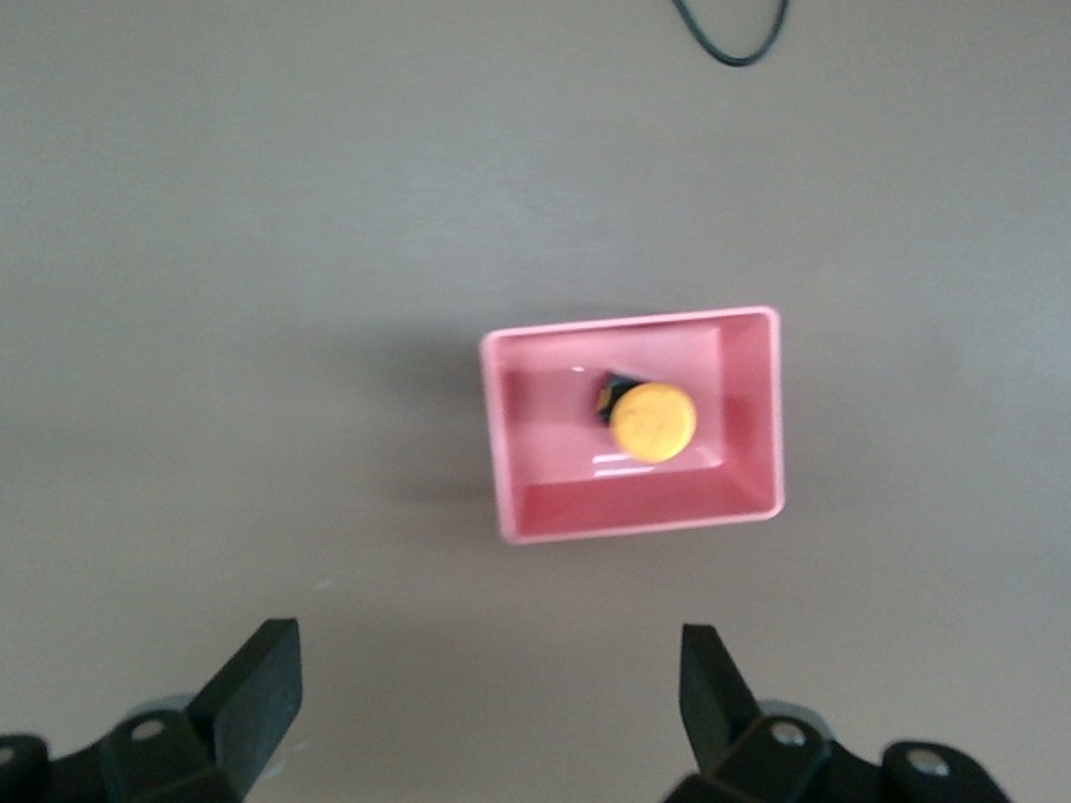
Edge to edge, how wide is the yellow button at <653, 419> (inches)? approximately 1.5 in
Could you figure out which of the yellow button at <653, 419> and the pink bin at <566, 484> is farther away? the pink bin
